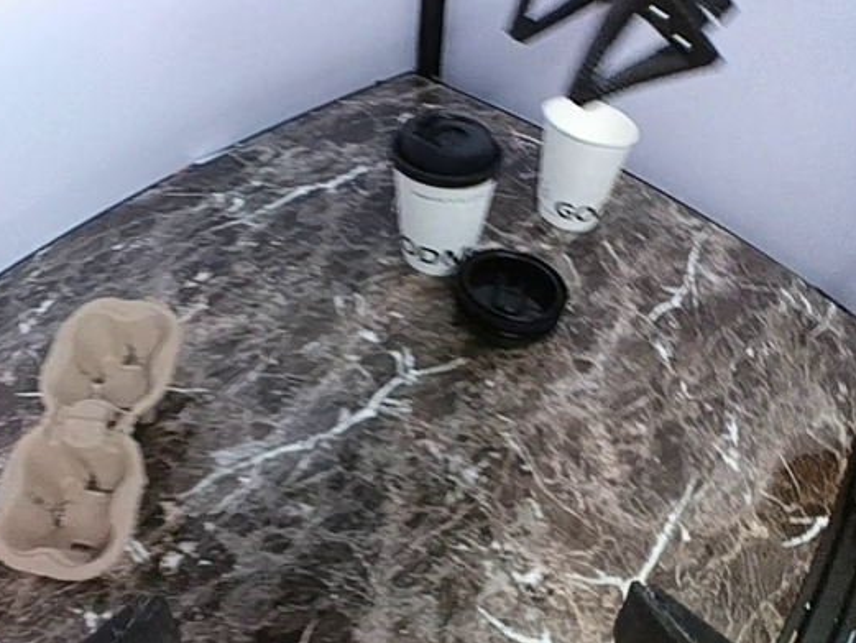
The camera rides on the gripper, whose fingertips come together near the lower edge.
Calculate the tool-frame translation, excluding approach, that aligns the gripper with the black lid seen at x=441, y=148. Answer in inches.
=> right by 1, then up by 2
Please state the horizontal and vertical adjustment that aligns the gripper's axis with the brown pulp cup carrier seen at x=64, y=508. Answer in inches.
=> left by 9, then down by 6
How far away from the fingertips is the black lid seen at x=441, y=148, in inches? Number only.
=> 14
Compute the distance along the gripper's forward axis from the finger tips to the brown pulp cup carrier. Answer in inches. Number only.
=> 8
